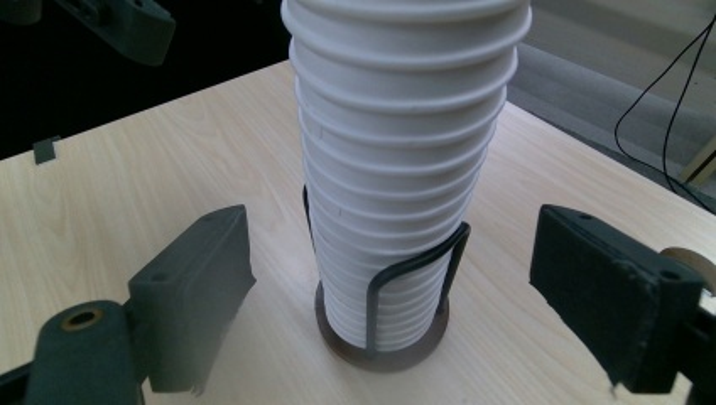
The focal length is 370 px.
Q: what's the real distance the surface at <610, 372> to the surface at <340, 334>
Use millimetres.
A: 217 millimetres
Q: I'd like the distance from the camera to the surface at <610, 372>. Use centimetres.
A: 7.4 centimetres
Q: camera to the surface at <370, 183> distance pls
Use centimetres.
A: 14.7 centimetres
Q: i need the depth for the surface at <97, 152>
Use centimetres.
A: 44.5 centimetres
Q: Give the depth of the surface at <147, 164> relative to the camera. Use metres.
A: 0.429 metres
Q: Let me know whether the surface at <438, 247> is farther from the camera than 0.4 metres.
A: no
